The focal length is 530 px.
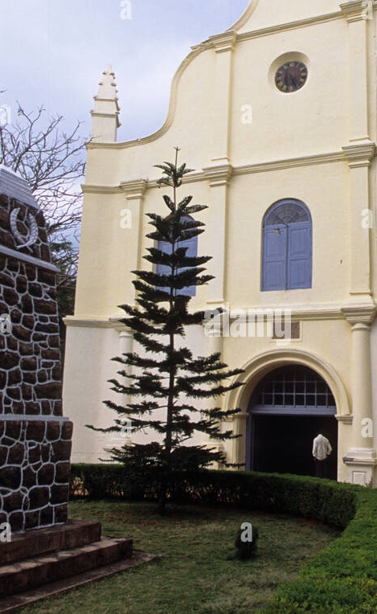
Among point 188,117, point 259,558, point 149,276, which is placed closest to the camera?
point 259,558

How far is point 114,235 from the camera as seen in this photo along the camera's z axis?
15504mm

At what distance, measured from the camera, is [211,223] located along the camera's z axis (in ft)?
45.8

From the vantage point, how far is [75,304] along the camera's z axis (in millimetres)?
15086

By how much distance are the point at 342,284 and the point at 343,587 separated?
9653 mm

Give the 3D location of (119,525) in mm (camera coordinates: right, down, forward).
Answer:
(-1086, 3448, 8284)

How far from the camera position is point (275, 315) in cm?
1253

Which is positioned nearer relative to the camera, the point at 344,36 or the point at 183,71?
the point at 344,36

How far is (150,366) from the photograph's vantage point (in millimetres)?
9943

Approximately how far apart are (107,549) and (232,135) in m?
11.4

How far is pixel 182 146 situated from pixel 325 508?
10694 mm

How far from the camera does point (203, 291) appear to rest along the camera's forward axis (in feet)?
44.7

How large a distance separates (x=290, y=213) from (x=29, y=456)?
9411 millimetres

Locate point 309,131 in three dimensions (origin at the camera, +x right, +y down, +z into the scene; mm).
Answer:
(3003, -4263, 13330)

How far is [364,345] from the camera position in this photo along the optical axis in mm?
11338

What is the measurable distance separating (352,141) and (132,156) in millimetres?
6428

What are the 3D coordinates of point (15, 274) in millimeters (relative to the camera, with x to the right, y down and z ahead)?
(-1857, -329, 6130)

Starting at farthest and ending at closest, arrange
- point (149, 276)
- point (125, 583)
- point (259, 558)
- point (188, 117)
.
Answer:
1. point (188, 117)
2. point (149, 276)
3. point (259, 558)
4. point (125, 583)

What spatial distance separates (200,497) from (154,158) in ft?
31.4

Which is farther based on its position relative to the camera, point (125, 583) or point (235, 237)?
point (235, 237)

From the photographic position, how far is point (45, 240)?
6766 mm

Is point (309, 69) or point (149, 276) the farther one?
point (309, 69)

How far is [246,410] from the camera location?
1280 centimetres
